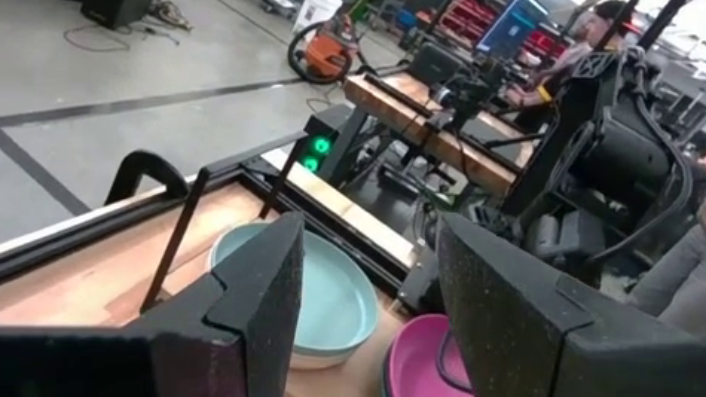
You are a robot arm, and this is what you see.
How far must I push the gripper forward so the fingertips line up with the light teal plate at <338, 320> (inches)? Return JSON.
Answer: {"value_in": 12.6}
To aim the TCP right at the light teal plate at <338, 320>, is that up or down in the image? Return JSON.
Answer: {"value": "down"}
